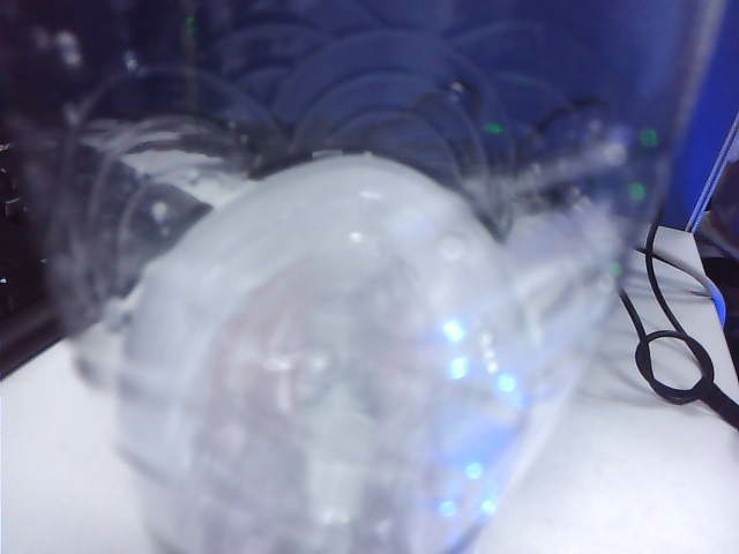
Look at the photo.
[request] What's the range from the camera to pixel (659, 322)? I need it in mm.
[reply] 275 mm
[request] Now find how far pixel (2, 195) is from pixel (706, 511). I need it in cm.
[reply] 32.2 cm
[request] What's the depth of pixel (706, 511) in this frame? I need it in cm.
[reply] 18.8 cm
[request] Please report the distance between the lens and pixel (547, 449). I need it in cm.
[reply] 20.4 cm
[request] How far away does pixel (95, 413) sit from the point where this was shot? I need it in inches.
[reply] 7.3 in
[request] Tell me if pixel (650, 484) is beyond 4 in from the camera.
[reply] yes
